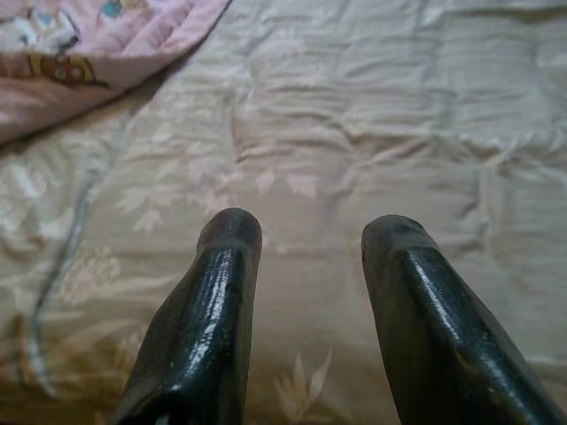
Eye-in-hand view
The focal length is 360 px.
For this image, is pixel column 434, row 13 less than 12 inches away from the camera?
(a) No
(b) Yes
(a)
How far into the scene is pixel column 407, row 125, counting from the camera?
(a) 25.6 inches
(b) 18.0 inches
(b)
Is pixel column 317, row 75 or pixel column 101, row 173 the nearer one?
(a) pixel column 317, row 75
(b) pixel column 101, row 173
(b)
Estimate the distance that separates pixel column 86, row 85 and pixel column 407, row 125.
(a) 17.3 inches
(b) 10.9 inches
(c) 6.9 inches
(a)
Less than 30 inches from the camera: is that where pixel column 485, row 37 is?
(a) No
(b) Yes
(b)
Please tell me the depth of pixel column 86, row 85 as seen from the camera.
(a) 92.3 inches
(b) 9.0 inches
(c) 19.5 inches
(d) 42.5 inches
(c)
